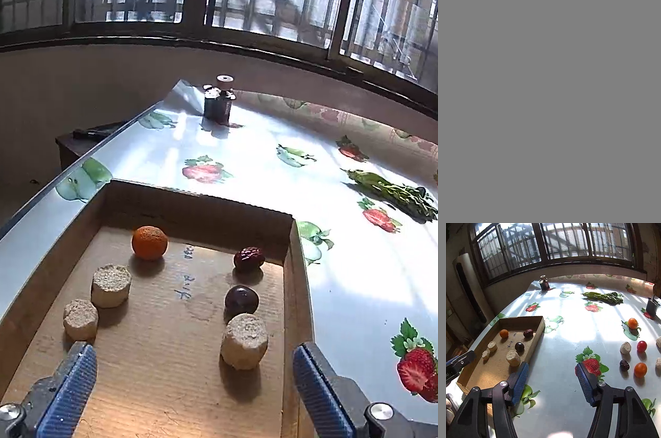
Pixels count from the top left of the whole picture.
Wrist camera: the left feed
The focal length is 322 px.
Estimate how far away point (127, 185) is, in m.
0.322
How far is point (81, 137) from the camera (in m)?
1.141
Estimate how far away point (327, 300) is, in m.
0.285
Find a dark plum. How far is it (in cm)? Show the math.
Location: (241, 300)
Edge pixels: (224, 302), (259, 302)
Size in the image = 259 - 224 = 35 px
Real size: about 2.8 cm
Depth = focal length * real size / size in the image = 322 * 2.8 / 35 = 25.8 cm
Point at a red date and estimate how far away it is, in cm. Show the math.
Location: (248, 258)
Edge pixels: (233, 262), (265, 258)
Size in the image = sqrt((265 - 233)^2 + (262 - 258)^2) = 32 px
Real size: about 3.0 cm
Depth = focal length * real size / size in the image = 322 * 3.0 / 32 = 30.2 cm
